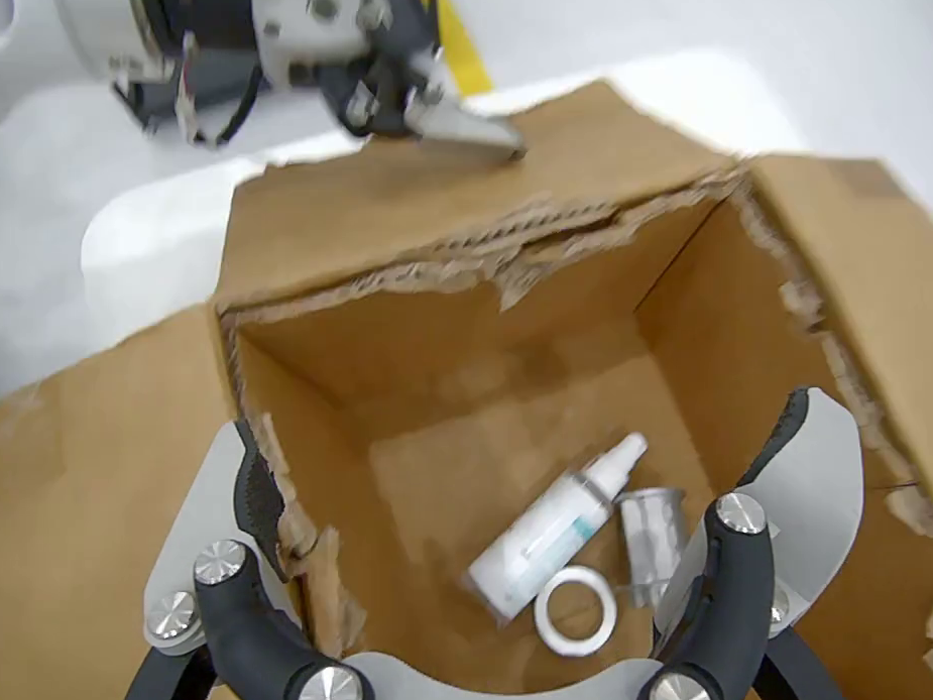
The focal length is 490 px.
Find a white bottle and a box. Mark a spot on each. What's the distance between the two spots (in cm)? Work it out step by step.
White bottle: at (558, 525), depth ~ 28.4 cm
Box: at (428, 333), depth ~ 25.5 cm
Offset across the image ~ 13.0 cm
Depth offset = 28.4 - 25.5 = 2.9 cm
Total distance = sqrt(offset across the image**2 + depth offset**2) = sqrt(13.0**2 + 2.9**2) = 13.3 cm
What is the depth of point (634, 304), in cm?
33.0
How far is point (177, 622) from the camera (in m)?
0.08
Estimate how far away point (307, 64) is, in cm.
18.7
